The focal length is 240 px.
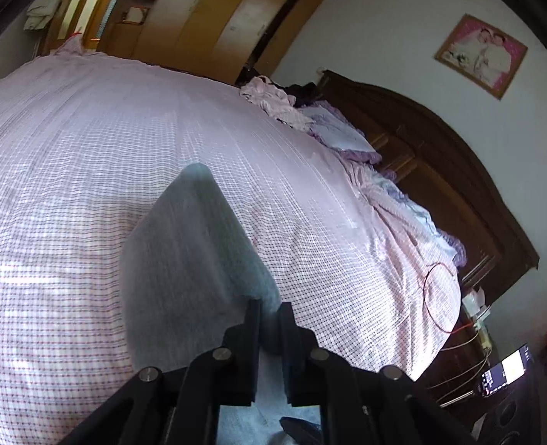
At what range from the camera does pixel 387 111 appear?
4.859ft

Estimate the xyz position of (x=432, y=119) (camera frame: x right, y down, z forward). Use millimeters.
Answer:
(1007, -687, 1171)

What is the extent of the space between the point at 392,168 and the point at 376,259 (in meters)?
1.047

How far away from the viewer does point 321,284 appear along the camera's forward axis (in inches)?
15.39

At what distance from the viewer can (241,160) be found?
566 millimetres

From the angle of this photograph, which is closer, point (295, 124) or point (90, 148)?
point (90, 148)

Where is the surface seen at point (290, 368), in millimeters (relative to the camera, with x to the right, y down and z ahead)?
(6, 49, 70)

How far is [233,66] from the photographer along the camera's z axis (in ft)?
8.428

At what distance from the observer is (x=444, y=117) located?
1222 mm

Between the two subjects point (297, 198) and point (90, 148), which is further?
point (297, 198)

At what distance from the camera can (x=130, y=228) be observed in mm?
260

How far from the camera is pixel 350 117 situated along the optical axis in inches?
68.29

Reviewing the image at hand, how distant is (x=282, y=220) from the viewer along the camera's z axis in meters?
0.463

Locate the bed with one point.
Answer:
(83, 144)

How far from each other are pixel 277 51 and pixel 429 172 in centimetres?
268.0

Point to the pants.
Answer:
(184, 260)

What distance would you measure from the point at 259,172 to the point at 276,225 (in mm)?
184

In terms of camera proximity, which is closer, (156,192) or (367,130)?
(156,192)

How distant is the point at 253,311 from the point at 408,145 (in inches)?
62.74

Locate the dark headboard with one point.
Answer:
[450,168]
